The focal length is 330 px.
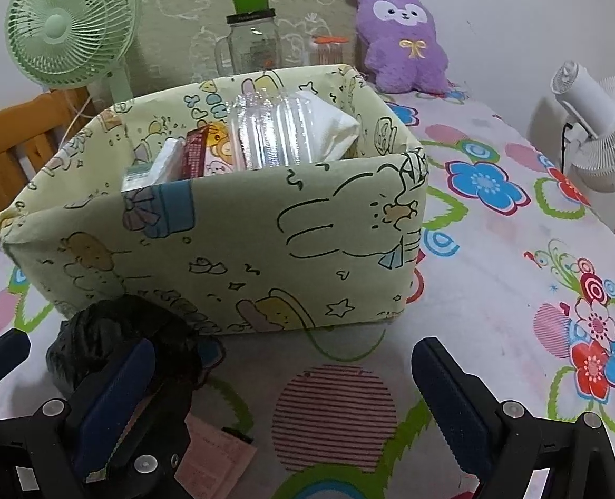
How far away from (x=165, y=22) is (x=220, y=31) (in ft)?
0.36

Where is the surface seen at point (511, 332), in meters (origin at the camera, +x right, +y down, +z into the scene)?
(0.117, 0.047, 0.154)

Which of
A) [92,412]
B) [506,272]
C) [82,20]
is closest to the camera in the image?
[92,412]

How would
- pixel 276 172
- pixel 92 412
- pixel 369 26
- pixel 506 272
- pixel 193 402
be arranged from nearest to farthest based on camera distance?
pixel 92 412
pixel 276 172
pixel 193 402
pixel 506 272
pixel 369 26

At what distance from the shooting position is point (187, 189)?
9.8cm

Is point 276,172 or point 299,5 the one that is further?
point 299,5

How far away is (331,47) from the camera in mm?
436

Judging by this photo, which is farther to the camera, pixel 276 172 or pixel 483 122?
pixel 483 122

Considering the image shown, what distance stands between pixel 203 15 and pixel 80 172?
46.9 centimetres

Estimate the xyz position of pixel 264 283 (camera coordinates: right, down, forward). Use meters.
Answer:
(-0.018, 0.014, 0.133)

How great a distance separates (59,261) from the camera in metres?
0.11

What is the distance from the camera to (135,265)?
0.12 m

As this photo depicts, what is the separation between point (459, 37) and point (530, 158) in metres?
0.38

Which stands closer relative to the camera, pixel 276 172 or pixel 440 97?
pixel 276 172

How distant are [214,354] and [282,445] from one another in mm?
62

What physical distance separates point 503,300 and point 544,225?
0.327 feet

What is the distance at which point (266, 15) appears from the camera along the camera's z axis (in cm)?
36.1

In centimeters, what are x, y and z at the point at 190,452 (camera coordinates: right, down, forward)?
(-5.0, 9.0, 11.6)

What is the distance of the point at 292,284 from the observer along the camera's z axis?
0.13m

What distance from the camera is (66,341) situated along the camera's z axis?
118 millimetres

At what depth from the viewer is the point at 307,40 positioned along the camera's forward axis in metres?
0.51

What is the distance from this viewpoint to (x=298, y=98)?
175mm

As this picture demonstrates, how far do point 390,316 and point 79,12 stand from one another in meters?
0.47
